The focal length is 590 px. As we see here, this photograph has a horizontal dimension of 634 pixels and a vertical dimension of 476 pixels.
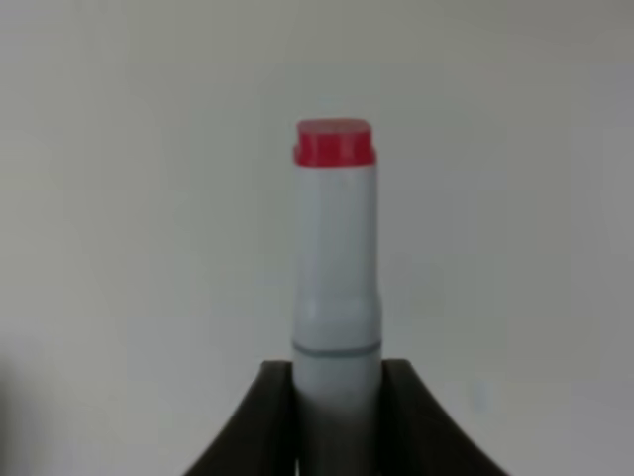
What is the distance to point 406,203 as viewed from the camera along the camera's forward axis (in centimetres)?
27.2

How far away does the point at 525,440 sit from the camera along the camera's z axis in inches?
3.57

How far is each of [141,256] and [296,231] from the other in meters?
0.07

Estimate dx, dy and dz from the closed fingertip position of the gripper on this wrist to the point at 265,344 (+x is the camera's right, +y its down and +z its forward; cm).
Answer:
(-2.7, 1.6, 15.2)

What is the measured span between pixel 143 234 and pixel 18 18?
11.0 centimetres

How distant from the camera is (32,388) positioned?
0.889 feet

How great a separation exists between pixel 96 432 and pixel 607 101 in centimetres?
27.3

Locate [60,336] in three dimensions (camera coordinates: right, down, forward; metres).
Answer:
(-0.115, 0.043, 0.271)

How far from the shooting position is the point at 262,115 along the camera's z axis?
270mm

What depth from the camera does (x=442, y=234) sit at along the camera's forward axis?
0.27 meters

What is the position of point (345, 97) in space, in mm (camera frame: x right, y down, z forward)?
(14, -65, 270)

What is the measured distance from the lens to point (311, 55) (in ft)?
0.88

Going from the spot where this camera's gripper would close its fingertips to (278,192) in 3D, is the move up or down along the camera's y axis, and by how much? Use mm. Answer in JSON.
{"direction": "up", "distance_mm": 53}

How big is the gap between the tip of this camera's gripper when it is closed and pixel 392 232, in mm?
159

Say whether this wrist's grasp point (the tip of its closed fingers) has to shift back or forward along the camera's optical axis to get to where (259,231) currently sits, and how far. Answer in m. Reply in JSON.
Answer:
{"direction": "forward", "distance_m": 0.152}

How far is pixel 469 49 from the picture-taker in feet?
0.89

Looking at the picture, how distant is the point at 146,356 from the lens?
0.27 metres

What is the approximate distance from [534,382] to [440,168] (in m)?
0.10

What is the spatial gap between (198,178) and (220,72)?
48mm

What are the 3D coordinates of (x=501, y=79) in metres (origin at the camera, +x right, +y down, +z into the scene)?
(0.084, -0.073, 0.270)

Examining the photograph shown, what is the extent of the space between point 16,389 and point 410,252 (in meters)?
0.19

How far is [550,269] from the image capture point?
10.70 inches
